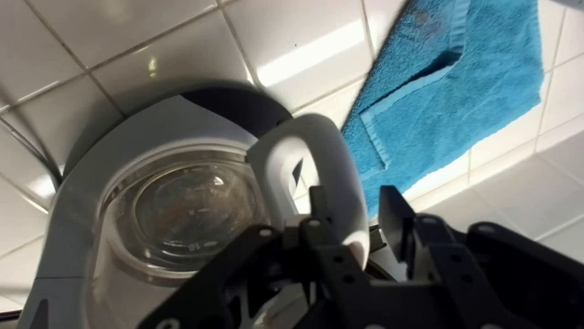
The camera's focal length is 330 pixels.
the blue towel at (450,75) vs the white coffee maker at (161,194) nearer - The white coffee maker.
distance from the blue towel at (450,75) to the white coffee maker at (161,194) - 30.7 centimeters.
